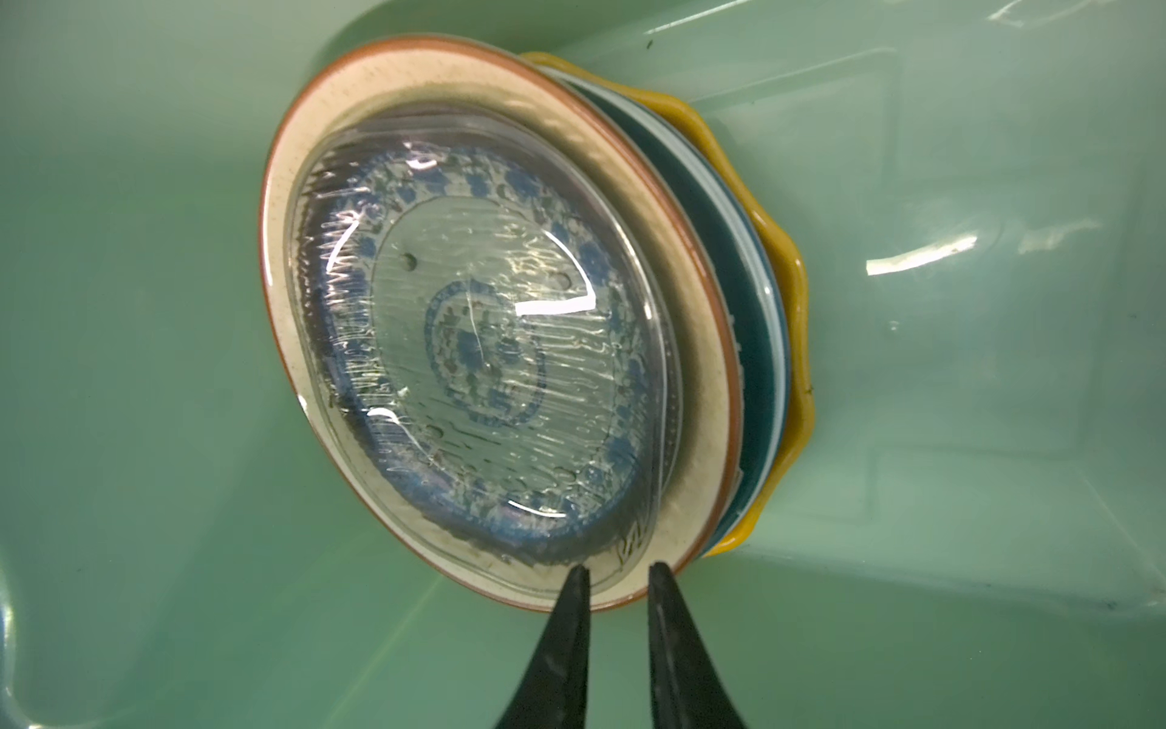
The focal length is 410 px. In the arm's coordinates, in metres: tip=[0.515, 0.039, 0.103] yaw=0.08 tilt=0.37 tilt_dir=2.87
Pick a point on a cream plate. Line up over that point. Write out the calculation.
Cream plate: pixel (442, 75)
Going straight down, the gripper lands at: (641, 509)
Gap right in the image ≈ -0.049 m
Gap up in the image ≈ 0.105 m
Image right, in the arm's axes = (cos(yaw), sin(yaw)) = (cos(0.08), sin(0.08)) = (0.997, 0.080)
Image up, in the arm's axes = (-sin(yaw), cos(yaw)) = (-0.080, 0.997)
Move = gap right × image right + gap up × image up = -0.049 × (0.997, 0.080) + 0.105 × (-0.080, 0.997) = (-0.057, 0.101) m
New position = tip + move = (0.515, 0.039) + (-0.057, 0.101) = (0.458, 0.140) m
Distance to move = √((-0.057)² + 0.101²) = 0.116 m
Lined up before the move (within 0.02 m)? 0.116 ≥ 0.02, so no
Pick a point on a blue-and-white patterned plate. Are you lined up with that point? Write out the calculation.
Blue-and-white patterned plate: pixel (586, 253)
Going straight down, the gripper lands at: (641, 509)
Gap right in the image ≈ -0.016 m
Gap up in the image ≈ 0.068 m
Image right, in the arm's axes = (cos(yaw), sin(yaw)) = (cos(0.08), sin(0.08)) = (0.997, 0.080)
Image up, in the arm's axes = (-sin(yaw), cos(yaw)) = (-0.080, 0.997)
Move = gap right × image right + gap up × image up = -0.016 × (0.997, 0.080) + 0.068 × (-0.080, 0.997) = (-0.021, 0.067) m
New position = tip + move = (0.515, 0.039) + (-0.021, 0.067) = (0.494, 0.106) m
Distance to move = √((-0.021)² + 0.067²) = 0.070 m
Lined up (within 0.02 m)? 0.070 ≥ 0.02, so no
